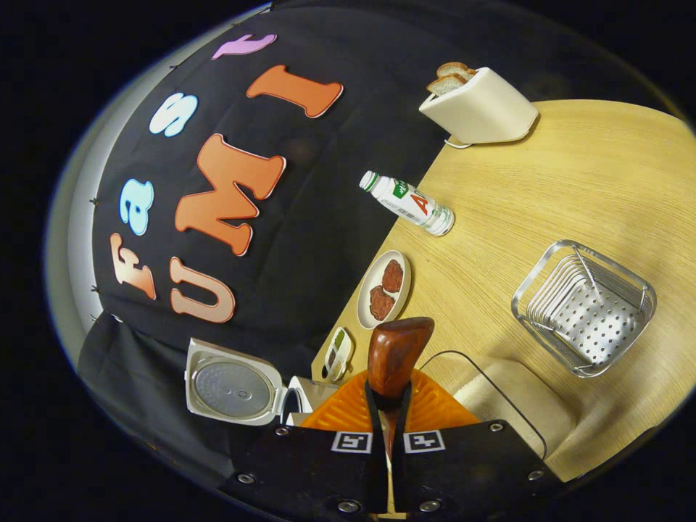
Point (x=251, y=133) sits 55 centimeters from the camera.
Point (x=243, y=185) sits 62 centimeters from the camera.
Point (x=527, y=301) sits 21 centimeters from the camera.
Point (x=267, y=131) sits 55 centimeters from the camera.
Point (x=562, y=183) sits 19 centimeters from the camera.
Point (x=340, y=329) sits 71 centimeters from the camera.
